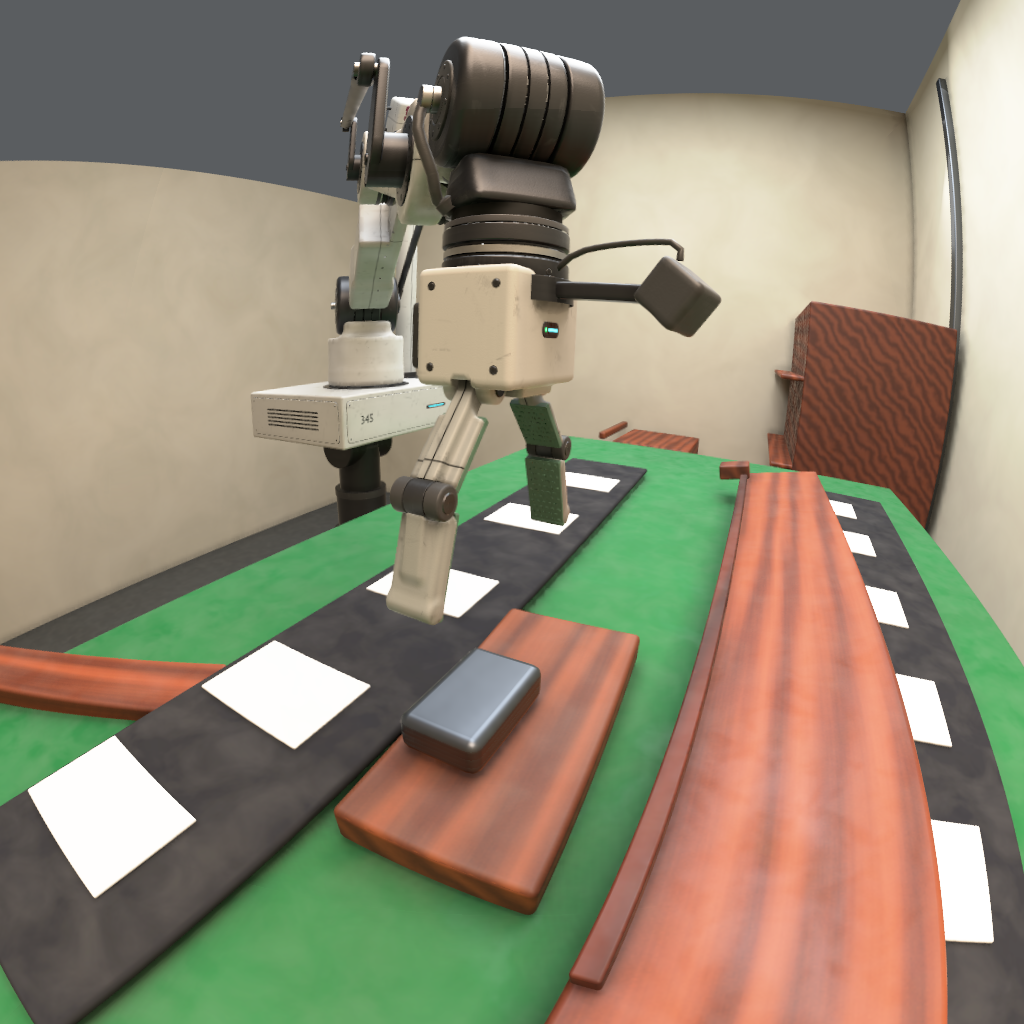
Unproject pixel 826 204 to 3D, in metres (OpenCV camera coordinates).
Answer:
(1.419, -1.387, 1.723)

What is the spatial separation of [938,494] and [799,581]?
4.820 feet

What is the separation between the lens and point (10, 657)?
32.5 centimetres

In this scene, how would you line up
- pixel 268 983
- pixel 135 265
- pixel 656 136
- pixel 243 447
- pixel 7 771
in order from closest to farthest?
pixel 268 983 → pixel 7 771 → pixel 135 265 → pixel 656 136 → pixel 243 447

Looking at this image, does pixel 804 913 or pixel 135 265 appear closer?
pixel 804 913

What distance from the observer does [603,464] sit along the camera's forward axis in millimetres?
1128

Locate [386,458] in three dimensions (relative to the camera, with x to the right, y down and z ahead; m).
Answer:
(-0.818, -0.349, 3.270)

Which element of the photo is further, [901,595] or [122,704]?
[901,595]

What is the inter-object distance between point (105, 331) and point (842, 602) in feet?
8.14

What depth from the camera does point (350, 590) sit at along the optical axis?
21.45 inches

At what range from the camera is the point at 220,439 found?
7.460ft

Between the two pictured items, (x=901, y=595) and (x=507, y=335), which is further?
(x=901, y=595)

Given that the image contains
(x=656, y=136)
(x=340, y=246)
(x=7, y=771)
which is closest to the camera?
(x=7, y=771)

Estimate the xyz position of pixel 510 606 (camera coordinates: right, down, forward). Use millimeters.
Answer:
(-2, 98, 527)

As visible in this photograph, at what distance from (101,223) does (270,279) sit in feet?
3.29

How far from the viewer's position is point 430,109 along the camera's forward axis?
0.19 m

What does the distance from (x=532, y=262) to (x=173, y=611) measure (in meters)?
0.54

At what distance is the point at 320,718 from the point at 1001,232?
181.0 centimetres

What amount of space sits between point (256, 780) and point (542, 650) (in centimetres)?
25.3

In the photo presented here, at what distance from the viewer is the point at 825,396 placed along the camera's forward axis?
1416mm

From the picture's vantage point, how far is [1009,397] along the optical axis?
2.816 feet

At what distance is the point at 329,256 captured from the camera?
2629 millimetres

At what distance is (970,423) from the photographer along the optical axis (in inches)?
43.69
